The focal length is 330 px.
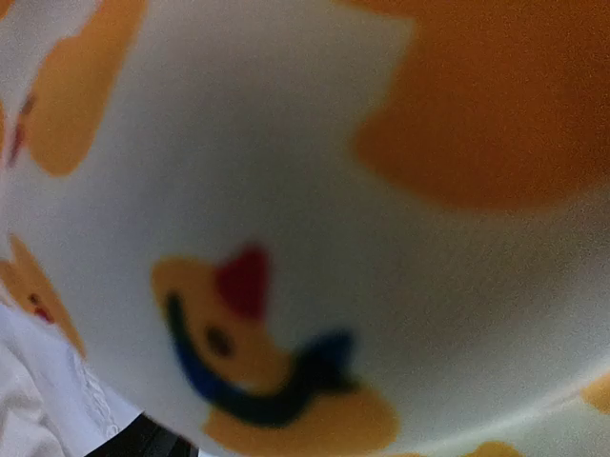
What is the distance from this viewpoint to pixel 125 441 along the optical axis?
0.053 meters

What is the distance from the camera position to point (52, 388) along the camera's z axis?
121 mm

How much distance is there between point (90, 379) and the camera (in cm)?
12.5

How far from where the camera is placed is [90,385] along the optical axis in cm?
12.5

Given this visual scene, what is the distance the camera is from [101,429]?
0.402 ft
